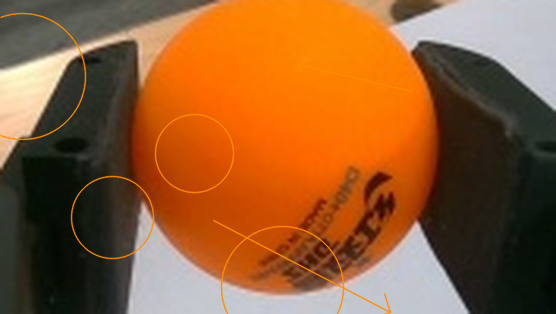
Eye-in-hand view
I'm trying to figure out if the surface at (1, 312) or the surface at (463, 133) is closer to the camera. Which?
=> The closer one is the surface at (1, 312).
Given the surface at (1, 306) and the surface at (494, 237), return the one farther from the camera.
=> The surface at (494, 237) is further away.
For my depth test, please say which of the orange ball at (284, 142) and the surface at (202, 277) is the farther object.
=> The surface at (202, 277), I'd say.
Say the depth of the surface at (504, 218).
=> That's 3.4 inches.
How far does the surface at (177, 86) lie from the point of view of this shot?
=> It's about 3.8 inches away.
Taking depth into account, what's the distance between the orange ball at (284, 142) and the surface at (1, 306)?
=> Around 1.7 inches, point to point.
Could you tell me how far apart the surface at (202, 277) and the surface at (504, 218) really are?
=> It's about 10.3 inches.
